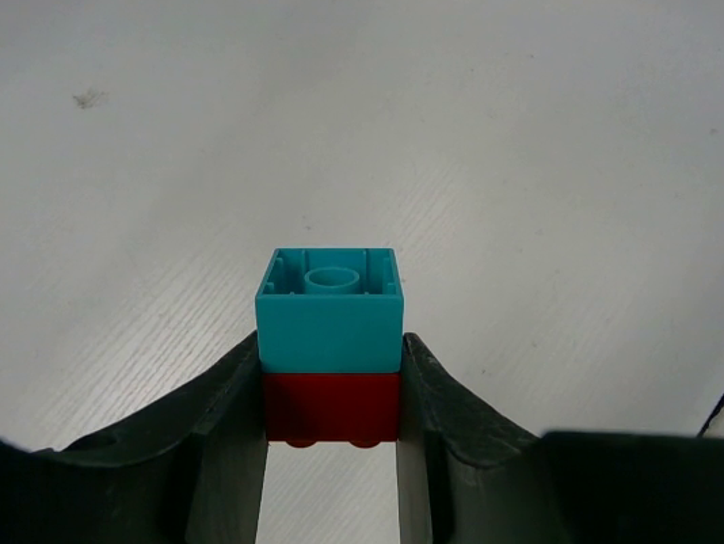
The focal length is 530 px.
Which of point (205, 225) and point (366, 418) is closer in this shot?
point (366, 418)

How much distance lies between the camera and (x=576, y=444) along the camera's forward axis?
3.6 cm

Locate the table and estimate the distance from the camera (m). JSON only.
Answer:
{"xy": [532, 113], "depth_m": 0.358}

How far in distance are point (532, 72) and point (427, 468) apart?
13.73 inches

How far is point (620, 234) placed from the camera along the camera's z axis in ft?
1.116

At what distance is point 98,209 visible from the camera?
33.7cm

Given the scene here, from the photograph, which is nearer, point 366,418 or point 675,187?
point 366,418

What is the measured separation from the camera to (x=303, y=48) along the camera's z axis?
14.42 inches

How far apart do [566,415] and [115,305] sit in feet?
0.920

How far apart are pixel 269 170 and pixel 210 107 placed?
0.200 ft

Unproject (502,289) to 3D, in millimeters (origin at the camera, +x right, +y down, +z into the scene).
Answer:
(87, 11, 330)

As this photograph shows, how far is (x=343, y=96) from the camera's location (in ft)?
1.175

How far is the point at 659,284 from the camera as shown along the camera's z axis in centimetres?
33.3

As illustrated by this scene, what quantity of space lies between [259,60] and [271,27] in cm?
2.7

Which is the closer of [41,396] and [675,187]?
[41,396]

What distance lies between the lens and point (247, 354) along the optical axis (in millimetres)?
123

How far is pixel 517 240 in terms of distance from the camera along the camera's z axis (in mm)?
338

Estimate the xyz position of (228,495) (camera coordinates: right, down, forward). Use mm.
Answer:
(-24, 41, 95)
